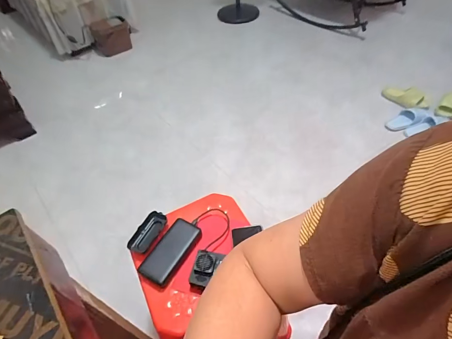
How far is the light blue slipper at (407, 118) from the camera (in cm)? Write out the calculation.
Edges: (385, 128), (426, 109)
Actual size across the line of sight: about 24.1 cm
Apparent size = sqrt((426 - 385)^2 + (128 - 109)^2) = 45 px
Focal length: about 290 px
Depth = focal length * actual size / apparent size = 290 * 24.1 / 45 = 155.3 cm
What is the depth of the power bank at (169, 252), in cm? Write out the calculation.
Edges: (193, 223), (148, 280)
Actual size across the line of sight: about 16.7 cm
Apparent size = sqrt((193 - 148)^2 + (280 - 223)^2) = 73 px
Depth = focal length * actual size / apparent size = 290 * 16.7 / 73 = 66.3 cm
